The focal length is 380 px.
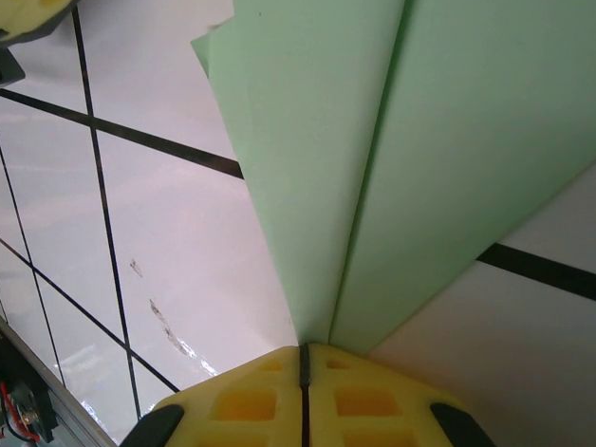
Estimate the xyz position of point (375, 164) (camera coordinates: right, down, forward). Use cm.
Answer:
(1.4, -1.0, 6.7)

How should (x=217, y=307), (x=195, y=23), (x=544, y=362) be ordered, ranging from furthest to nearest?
(x=217, y=307) → (x=195, y=23) → (x=544, y=362)

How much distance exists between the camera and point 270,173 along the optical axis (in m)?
0.082

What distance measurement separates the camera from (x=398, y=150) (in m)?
0.064

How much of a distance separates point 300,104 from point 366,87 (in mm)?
14

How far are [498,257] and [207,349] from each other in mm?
98

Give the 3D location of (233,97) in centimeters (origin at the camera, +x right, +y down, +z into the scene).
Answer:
(-1.4, -2.8, 8.2)

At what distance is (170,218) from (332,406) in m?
0.076

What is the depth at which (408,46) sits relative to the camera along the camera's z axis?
58 mm

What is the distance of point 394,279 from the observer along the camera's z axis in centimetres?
7.2

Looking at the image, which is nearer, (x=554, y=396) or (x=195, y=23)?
(x=554, y=396)

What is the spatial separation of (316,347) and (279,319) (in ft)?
0.053

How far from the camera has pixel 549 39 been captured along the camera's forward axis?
0.159ft

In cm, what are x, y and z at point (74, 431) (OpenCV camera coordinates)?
(-17.2, 16.0, 28.5)

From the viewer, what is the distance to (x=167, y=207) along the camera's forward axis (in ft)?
0.372

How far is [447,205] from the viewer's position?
0.202 ft

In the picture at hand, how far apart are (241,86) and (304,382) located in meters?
0.061

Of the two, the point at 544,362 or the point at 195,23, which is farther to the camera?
the point at 195,23

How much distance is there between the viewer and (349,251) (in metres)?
0.076

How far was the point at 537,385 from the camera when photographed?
0.207ft

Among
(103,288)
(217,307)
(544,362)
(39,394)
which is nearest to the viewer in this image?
(544,362)

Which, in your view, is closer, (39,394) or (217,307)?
(217,307)

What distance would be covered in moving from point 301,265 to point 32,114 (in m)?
0.139
